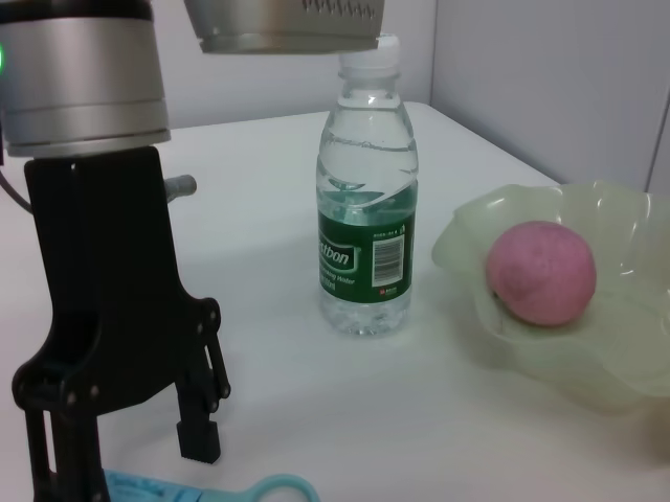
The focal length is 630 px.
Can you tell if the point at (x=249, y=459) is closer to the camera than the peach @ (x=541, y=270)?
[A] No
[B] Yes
[B] Yes
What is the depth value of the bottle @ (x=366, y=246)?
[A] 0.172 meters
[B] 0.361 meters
[B] 0.361 meters
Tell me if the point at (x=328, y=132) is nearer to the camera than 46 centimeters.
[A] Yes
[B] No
[A] Yes
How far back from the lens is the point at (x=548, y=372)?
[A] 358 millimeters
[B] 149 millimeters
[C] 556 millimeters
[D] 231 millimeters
[A] 358 millimeters
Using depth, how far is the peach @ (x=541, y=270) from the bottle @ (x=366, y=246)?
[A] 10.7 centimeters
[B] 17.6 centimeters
[A] 10.7 centimeters
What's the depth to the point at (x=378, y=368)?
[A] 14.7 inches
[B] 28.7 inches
[A] 14.7 inches
